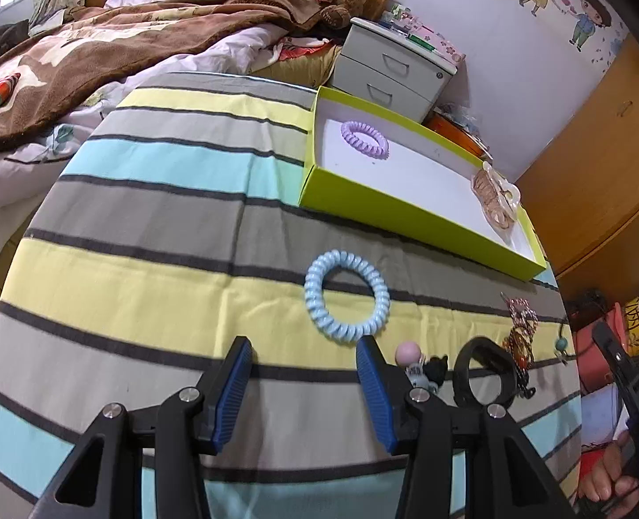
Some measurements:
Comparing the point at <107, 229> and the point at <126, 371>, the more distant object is the point at <107, 229>.
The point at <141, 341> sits 103 millimeters from the camera.
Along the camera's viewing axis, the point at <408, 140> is 277 millimeters out.
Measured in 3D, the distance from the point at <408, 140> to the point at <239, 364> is 286 millimeters.
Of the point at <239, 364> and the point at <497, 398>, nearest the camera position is the point at <239, 364>.
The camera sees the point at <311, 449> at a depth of 104 millimeters.
